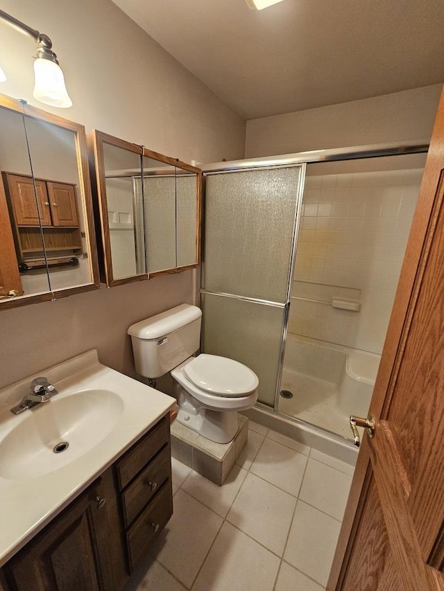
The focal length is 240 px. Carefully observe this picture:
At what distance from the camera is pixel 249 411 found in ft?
6.28

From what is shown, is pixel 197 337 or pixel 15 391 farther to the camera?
pixel 197 337

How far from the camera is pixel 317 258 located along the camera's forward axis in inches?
89.0

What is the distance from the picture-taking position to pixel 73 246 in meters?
0.99

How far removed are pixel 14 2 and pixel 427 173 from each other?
136 centimetres

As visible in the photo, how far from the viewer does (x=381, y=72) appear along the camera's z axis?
1457 mm

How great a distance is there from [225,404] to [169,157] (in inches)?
56.3

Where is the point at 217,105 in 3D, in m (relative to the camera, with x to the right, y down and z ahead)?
(-0.03, -1.41, 1.79)

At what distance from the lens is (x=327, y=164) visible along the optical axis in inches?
80.4

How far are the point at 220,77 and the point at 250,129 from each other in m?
0.70

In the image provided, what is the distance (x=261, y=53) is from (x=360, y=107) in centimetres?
90

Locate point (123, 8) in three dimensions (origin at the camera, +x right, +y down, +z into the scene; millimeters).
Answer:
(-443, -1286, 1085)

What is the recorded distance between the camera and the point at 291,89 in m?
1.65

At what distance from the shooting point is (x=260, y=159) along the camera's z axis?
1459 millimetres

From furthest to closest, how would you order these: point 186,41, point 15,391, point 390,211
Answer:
point 390,211
point 186,41
point 15,391

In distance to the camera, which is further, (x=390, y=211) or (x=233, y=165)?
(x=390, y=211)

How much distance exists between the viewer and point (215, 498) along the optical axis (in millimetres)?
1354

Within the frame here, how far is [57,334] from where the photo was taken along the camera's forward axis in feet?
3.46

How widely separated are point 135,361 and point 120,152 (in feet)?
3.57

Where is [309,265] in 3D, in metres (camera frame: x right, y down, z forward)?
(0.84, -0.29, 2.31)

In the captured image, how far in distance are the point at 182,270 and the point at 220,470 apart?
1.21 m

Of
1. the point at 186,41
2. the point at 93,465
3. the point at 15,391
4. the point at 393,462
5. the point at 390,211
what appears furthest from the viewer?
the point at 390,211

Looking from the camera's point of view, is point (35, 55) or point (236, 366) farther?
point (236, 366)
